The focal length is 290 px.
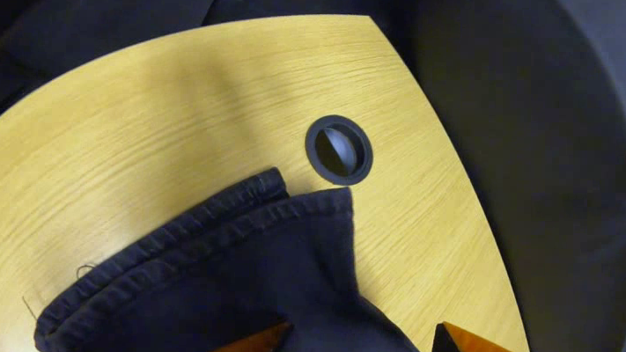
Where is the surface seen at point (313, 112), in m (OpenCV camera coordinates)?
(-0.001, -0.052, 0.198)

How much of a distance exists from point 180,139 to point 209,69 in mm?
59

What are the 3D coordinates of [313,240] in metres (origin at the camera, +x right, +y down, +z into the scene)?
(-0.001, 0.041, 0.157)

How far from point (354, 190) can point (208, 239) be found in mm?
108

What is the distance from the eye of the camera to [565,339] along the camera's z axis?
9.28 inches

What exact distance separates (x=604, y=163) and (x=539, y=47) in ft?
0.436

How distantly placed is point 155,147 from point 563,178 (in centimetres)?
32.7

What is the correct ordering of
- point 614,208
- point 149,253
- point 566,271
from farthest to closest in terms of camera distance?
point 566,271 > point 614,208 > point 149,253

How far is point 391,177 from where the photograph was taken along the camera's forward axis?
0.721ft

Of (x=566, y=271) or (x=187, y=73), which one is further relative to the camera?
(x=566, y=271)

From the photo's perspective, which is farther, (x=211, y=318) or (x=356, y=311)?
(x=356, y=311)

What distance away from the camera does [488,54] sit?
0.206 metres

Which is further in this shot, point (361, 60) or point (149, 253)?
point (361, 60)

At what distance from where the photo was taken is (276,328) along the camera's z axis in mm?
121

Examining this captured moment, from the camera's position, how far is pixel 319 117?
199mm

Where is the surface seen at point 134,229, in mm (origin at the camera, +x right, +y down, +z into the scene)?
(-92, 25, 120)

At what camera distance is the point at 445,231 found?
239 mm

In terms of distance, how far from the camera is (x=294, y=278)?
14.6cm

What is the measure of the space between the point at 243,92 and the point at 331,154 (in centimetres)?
7.7

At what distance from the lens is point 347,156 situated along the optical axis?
20.3 cm

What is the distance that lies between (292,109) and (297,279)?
4.87 inches

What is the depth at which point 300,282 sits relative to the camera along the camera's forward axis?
0.147m

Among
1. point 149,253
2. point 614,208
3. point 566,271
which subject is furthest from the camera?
point 566,271
